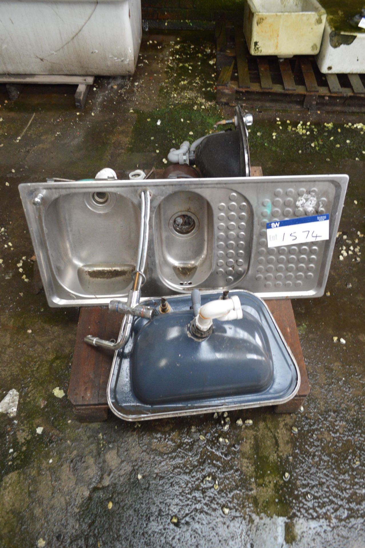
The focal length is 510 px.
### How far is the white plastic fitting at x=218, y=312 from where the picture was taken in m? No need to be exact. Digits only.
1.2

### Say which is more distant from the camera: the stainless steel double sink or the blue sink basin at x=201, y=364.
stainless steel double sink

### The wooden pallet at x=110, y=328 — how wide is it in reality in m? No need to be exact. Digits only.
0.7

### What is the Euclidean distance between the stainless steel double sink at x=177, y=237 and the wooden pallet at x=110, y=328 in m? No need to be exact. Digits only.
0.4

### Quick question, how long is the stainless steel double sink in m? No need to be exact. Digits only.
1.0

